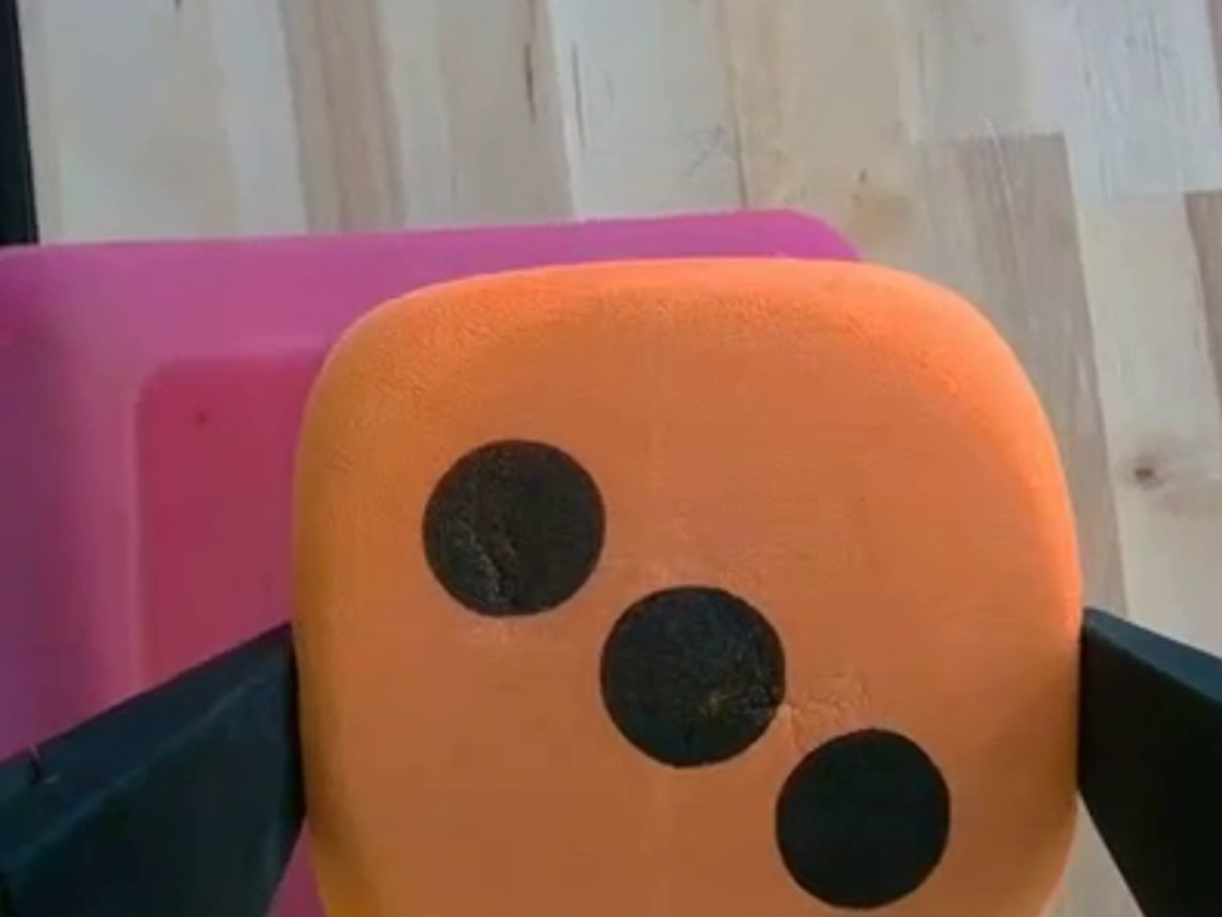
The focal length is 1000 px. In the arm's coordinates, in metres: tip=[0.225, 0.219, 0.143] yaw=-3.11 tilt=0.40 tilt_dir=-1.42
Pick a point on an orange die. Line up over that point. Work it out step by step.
Orange die: pixel (684, 663)
Where the gripper would land: (714, 670)
Error right in the picture ≈ -0.003 m
Error up in the picture ≈ 0.004 m
Picture right, in the arm's axes = (cos(yaw), sin(yaw)) = (cos(-3.11), sin(-3.11)) = (-1.000, -0.032)
Picture up, in the arm's axes = (-sin(yaw), cos(yaw)) = (0.032, -1.000)
Move = error right · picture right + error up · picture up = -0.003 · (-1.000, -0.032) + 0.004 · (0.032, -1.000) = (0.003, -0.004) m
Goal = tip + move = (0.225, 0.219) + (0.003, -0.004) = (0.228, 0.215) m
Distance to move = √(0.003² + (-0.004)²) = 0.005 m
Already lined up (within 0.02 m)? 0.005 < 0.02, so yes
